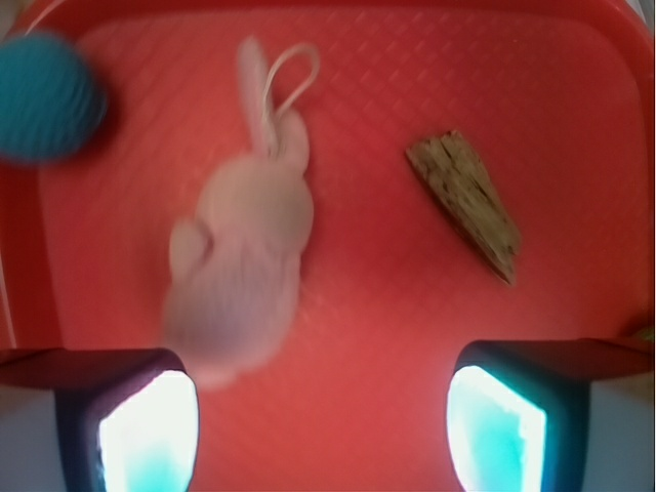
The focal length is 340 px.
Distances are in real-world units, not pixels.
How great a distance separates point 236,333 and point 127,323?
6.1cm

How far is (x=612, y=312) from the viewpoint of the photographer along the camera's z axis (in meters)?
0.149

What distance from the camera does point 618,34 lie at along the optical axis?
0.446ft

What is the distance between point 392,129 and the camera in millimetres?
132

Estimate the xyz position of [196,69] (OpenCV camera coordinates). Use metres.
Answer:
(-0.043, -0.068, 0.122)

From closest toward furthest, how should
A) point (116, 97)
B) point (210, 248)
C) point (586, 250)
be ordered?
point (210, 248)
point (116, 97)
point (586, 250)

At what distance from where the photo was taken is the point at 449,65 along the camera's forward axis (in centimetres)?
13.2

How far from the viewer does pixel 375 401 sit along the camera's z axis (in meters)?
0.141

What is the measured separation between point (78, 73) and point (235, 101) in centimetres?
5.2

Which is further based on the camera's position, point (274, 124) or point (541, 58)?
point (541, 58)

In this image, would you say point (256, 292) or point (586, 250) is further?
point (586, 250)

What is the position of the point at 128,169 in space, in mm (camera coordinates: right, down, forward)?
(-68, -30, 123)

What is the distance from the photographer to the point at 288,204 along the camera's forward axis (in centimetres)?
10.3

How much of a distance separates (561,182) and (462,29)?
7.8cm

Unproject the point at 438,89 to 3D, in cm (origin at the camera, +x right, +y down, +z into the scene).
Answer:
(5.1, -6.5, 13.2)

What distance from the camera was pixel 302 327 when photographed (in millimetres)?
135

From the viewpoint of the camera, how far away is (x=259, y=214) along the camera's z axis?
97mm

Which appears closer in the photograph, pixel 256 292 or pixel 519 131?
pixel 256 292

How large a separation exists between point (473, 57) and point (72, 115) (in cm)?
15.1

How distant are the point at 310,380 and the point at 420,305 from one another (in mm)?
55

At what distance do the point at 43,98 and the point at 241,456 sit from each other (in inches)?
5.89

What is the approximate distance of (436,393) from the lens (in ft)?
0.470

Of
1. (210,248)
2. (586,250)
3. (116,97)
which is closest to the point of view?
(210,248)
